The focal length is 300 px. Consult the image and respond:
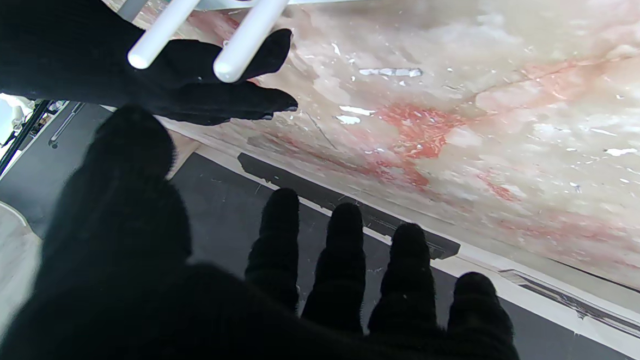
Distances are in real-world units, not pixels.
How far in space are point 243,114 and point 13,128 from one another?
3540 mm

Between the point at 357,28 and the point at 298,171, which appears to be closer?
the point at 357,28

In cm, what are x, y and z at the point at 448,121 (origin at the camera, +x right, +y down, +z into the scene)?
(10.8, -4.9, 25.1)

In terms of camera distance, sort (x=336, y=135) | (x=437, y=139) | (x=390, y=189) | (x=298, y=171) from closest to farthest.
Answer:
(x=437, y=139), (x=336, y=135), (x=390, y=189), (x=298, y=171)

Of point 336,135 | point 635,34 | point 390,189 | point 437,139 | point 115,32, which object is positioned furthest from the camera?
point 390,189

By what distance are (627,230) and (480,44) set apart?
0.265 meters

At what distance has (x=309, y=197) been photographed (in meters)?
0.677

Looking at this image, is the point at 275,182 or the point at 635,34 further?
the point at 275,182

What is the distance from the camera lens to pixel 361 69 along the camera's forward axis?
0.238 metres

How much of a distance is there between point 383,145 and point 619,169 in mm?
203

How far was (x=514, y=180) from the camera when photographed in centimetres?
29.1

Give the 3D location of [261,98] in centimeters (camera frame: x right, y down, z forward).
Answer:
(-4.6, -6.4, 23.5)

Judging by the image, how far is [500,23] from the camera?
15.1 cm

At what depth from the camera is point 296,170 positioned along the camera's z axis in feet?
2.261

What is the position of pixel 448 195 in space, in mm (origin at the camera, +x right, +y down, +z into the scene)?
(179, 22, 415)

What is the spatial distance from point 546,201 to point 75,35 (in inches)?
15.70

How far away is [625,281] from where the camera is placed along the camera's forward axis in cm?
41.3

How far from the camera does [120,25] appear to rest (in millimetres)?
157

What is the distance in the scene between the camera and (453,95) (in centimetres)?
21.8

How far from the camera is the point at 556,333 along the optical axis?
444 millimetres

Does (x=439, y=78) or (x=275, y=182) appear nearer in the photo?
(x=439, y=78)

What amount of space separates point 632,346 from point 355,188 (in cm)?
47.0

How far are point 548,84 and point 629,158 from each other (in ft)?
0.288
